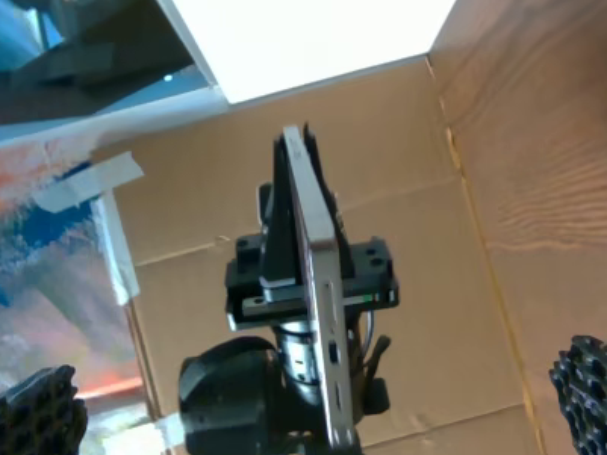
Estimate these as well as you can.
Of the two, the spot at pixel <515, 17> and the spot at pixel <127, 73>, the farther is the spot at pixel <127, 73>.
The estimated depth of the spot at pixel <344, 15> from the camera is sixty-five centimetres.
A string stretched from the spot at pixel <414, 188> to the spot at pixel <140, 334> would measure fifty-one centimetres.
The distance between the camera and the spot at pixel <414, 188> comes out to eighty-three centimetres.
From where the picture was taken, the spot at pixel <241, 118> is about eighty-two centimetres away.
In this image, the depth of the spot at pixel <140, 334> is roughly eighty centimetres.
